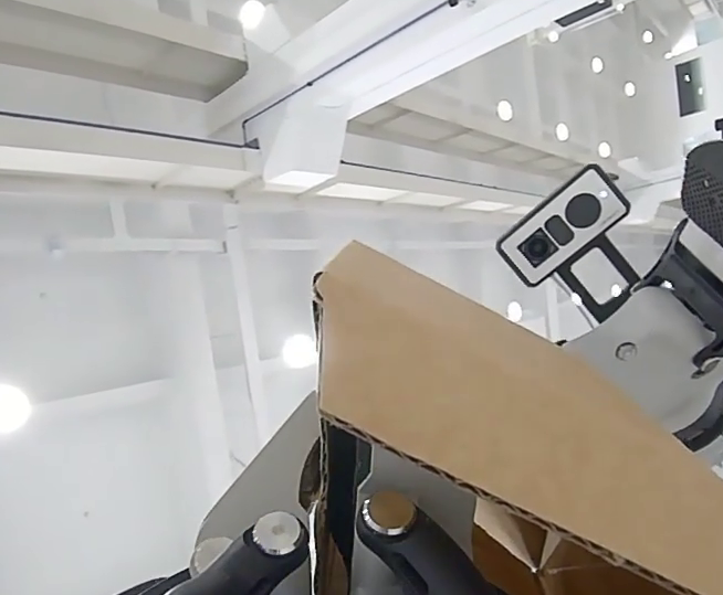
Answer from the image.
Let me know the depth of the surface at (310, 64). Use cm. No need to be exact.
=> Maybe 353 cm.
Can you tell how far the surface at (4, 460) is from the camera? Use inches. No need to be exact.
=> It's about 110 in away.
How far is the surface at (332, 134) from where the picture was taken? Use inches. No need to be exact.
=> Roughly 146 in.
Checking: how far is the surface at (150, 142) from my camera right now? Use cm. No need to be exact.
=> Estimated at 324 cm.
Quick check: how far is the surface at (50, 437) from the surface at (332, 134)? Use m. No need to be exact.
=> Looks like 2.58 m.
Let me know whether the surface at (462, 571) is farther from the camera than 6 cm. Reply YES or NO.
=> YES
